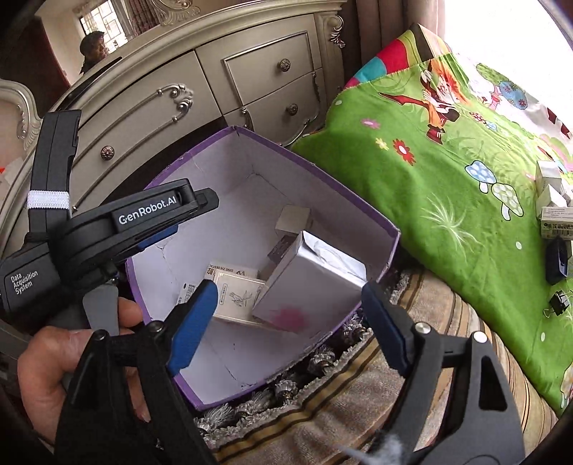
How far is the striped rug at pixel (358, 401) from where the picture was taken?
Estimated at 85 mm.
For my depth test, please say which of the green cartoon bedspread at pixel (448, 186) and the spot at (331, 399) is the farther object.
Probably the green cartoon bedspread at pixel (448, 186).
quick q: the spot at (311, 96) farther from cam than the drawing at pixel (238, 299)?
Yes
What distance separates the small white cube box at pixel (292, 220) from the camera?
It's about 300 mm away.
